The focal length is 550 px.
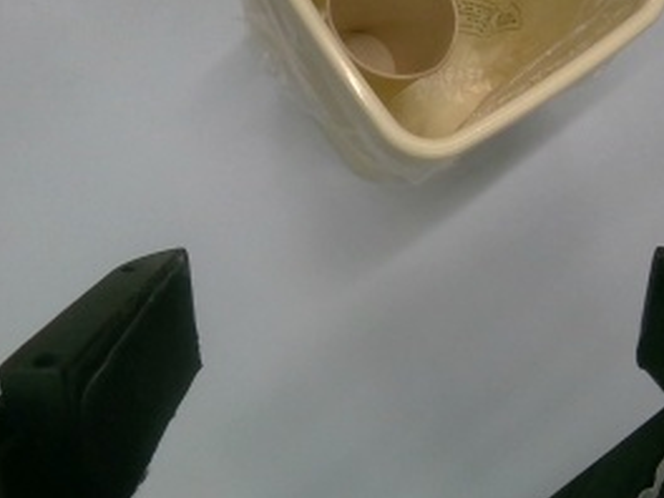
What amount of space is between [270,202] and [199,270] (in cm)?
6.3

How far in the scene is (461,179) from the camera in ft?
1.235

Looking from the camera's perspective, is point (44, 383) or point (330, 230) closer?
point (44, 383)

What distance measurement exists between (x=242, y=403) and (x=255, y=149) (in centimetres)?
16.7

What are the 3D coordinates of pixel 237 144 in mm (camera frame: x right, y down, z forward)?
(-62, -69, 363)

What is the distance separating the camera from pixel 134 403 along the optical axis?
7.7cm

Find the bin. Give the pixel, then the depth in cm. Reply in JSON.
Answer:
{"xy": [534, 91], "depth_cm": 22.9}

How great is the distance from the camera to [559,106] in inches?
15.11

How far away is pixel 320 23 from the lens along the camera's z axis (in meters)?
0.222

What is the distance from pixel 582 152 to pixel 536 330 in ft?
0.437

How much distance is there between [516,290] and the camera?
378mm

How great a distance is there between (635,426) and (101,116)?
426mm

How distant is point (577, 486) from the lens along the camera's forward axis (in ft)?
1.247

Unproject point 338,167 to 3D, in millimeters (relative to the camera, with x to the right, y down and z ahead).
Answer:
(5, -55, 368)

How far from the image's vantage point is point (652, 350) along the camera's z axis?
0.295ft

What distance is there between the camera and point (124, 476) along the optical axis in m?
0.075

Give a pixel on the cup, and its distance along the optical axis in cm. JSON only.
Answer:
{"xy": [391, 6], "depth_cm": 32.9}

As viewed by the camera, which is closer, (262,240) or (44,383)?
(44,383)
